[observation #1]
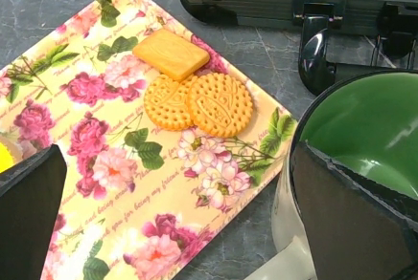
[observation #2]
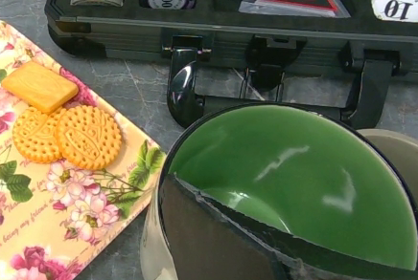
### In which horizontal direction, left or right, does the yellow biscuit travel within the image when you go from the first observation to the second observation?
left

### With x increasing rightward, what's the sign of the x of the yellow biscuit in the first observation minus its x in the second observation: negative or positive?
positive

